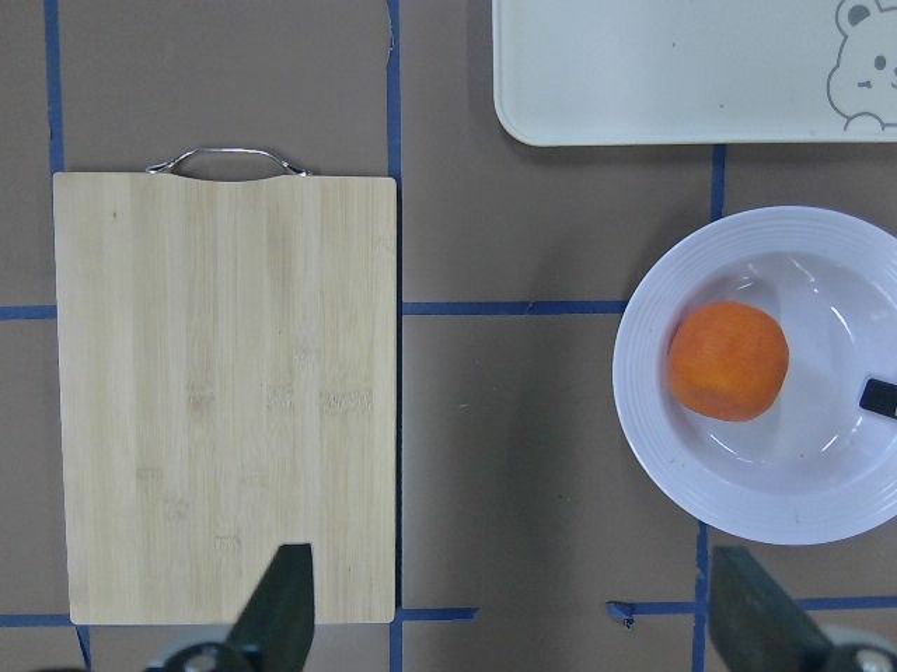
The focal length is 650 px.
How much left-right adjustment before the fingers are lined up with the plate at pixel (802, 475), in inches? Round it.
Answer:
10in to the right
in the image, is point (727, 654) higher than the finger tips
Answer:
No
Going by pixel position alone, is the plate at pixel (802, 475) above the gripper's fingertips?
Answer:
Yes
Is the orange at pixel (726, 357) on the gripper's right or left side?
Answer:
Right
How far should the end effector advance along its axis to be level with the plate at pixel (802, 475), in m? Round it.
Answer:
0.32m
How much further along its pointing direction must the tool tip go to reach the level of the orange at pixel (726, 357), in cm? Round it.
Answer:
28cm
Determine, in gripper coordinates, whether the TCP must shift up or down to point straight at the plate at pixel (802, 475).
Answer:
Down
